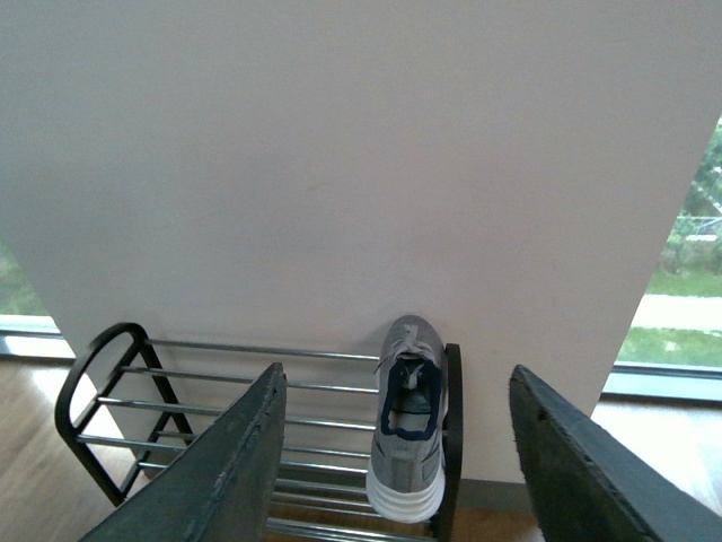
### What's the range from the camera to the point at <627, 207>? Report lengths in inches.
Roughly 19.5in from the viewpoint.

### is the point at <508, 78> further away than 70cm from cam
No.

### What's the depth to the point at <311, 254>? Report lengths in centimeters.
About 58.9cm.

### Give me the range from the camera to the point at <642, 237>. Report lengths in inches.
That's 20.2in.

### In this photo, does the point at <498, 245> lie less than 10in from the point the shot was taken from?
No.

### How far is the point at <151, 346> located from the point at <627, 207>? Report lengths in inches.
Best guess: 26.9in.

